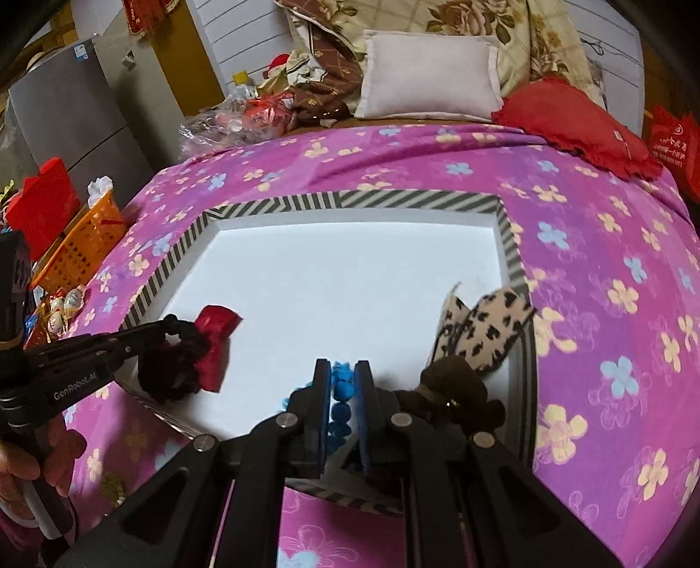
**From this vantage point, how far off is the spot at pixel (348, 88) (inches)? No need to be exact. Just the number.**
23

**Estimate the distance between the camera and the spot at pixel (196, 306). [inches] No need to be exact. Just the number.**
9

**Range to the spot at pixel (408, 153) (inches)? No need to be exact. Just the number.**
13

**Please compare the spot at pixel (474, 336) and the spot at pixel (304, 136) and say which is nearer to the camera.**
spot at pixel (474, 336)

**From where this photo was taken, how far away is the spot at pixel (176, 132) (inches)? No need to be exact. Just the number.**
44

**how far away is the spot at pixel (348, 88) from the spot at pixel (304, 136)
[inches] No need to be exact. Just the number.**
11

